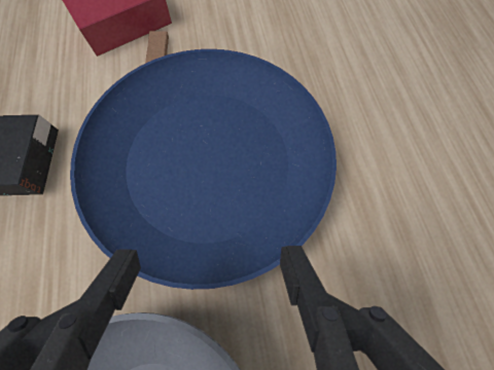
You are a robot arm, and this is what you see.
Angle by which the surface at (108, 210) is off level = 36 deg
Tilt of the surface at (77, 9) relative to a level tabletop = 0 deg
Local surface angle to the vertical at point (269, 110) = 61 deg
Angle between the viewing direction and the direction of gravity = 20 deg
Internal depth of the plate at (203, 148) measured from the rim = 1 inch
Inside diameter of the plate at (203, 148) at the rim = 8 inches
